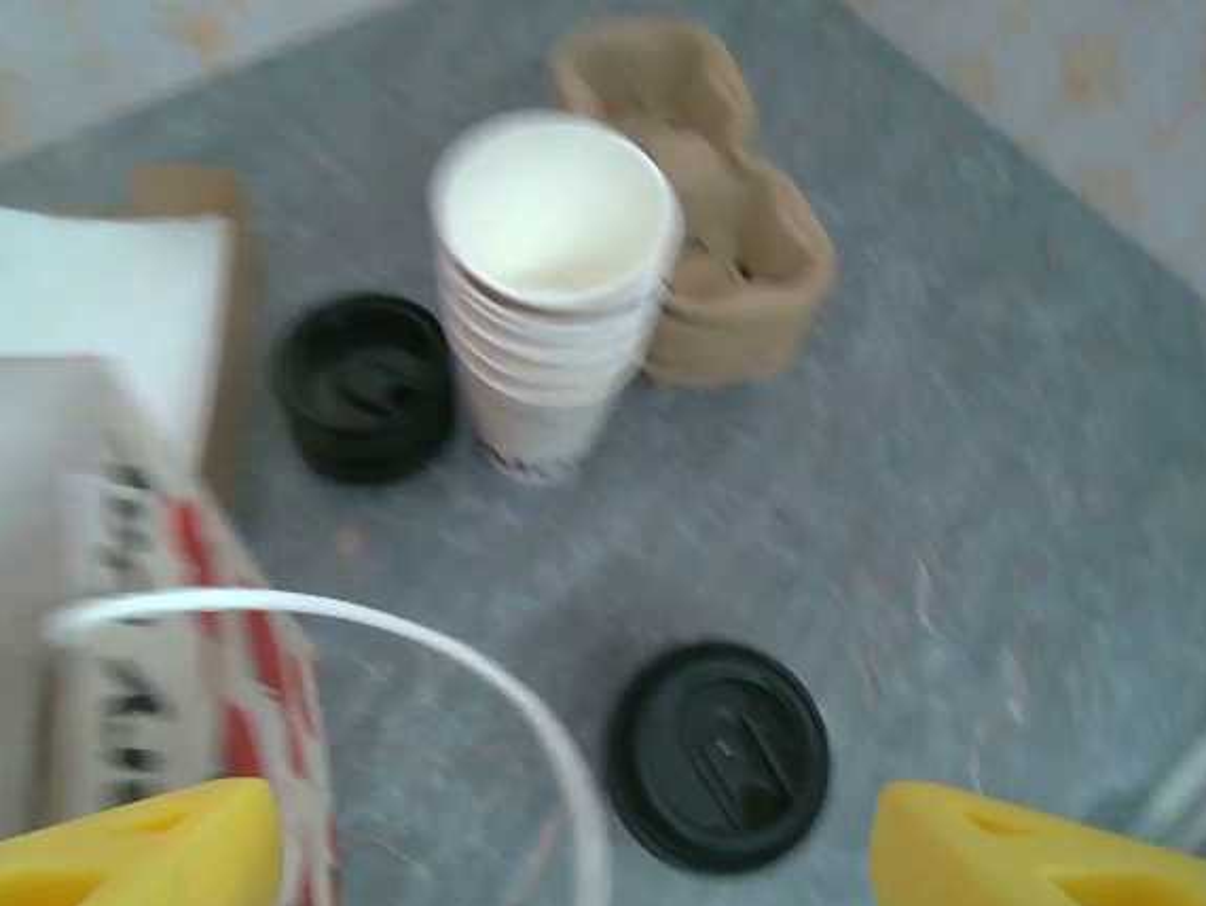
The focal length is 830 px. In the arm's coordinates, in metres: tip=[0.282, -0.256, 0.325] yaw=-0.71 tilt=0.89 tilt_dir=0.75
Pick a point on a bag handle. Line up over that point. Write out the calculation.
Bag handle: at (449, 636)
Spot straight below the gripper: (487, 874)
Error right in the image: about -0.023 m
Error up in the image: about 0.111 m
Image right, in the arm's axes = (cos(yaw), sin(yaw)) = (cos(-0.71), sin(-0.71)) = (0.758, -0.652)
Image up, in the arm's axes = (-sin(yaw), cos(yaw)) = (0.652, 0.758)
Move = error right * image right + error up * image up = -0.023 * (0.758, -0.652) + 0.111 * (0.652, 0.758) = (0.055, 0.099) m
New position = tip + move = (0.282, -0.256) + (0.055, 0.099) = (0.337, -0.157) m
Length of the move = sqrt(0.055^2 + 0.099^2) = 0.113 m
Lined up to begin with (within 0.02 m)? 0.113 >= 0.02, so no
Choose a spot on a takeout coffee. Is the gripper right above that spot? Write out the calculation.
Takeout coffee: at (718, 756)
Spot straight below the gripper: (487, 874)
Error right in the image: about 0.082 m
Error up in the image: about 0.039 m
Image right, in the arm's axes = (cos(yaw), sin(yaw)) = (cos(-0.71), sin(-0.71)) = (0.758, -0.652)
Image up, in the arm's axes = (-sin(yaw), cos(yaw)) = (0.652, 0.758)
Move = error right * image right + error up * image up = 0.082 * (0.758, -0.652) + 0.039 * (0.652, 0.758) = (0.088, -0.024) m
New position = tip + move = (0.282, -0.256) + (0.088, -0.024) = (0.370, -0.280) m
Length of the move = sqrt(0.088^2 + (-0.024)^2) = 0.091 m
Lined up (within 0.02 m)? 0.091 >= 0.02, so no
